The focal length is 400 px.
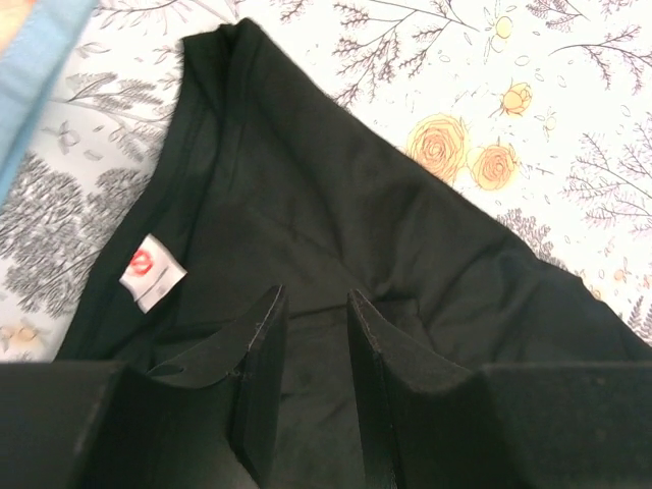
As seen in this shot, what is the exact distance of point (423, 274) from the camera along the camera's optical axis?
0.241 meters

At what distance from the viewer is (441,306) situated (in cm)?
24.9

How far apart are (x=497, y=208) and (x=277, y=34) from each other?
160 mm

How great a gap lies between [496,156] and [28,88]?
23.1cm

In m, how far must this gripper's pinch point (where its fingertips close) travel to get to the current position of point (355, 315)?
0.037

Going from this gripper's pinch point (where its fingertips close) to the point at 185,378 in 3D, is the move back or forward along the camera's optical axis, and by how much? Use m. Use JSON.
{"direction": "back", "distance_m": 0.082}

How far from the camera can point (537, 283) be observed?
0.256 m

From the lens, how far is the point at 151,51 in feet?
0.559

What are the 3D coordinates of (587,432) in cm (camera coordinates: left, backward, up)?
(-2.0, -3.0, -1.4)

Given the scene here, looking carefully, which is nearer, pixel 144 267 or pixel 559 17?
pixel 144 267

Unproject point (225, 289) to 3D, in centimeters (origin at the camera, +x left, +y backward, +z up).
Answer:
(4.8, -20.8, -2.2)

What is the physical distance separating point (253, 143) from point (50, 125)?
3.40 inches

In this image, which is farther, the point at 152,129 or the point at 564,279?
the point at 564,279

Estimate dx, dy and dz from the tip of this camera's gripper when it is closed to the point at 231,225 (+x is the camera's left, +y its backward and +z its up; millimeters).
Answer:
(42, -52, 29)

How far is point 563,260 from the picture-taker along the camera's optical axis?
27.1 cm

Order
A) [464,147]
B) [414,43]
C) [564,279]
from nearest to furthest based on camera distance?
[414,43], [464,147], [564,279]

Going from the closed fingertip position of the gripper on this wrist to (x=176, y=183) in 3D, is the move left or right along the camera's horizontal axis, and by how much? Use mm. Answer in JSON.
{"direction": "left", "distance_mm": 65}

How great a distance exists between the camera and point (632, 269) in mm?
292

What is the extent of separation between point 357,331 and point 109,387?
0.079m

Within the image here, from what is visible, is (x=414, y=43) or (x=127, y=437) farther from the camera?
(x=414, y=43)

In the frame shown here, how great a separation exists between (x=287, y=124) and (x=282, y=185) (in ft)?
0.099

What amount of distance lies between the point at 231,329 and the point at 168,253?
0.362 feet

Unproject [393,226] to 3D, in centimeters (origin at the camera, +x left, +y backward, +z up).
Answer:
(-4.3, -22.5, 1.2)

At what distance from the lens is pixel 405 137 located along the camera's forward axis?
213 millimetres

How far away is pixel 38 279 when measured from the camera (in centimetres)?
18.6

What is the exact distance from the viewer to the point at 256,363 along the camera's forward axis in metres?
0.080

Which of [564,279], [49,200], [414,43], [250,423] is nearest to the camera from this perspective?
[250,423]
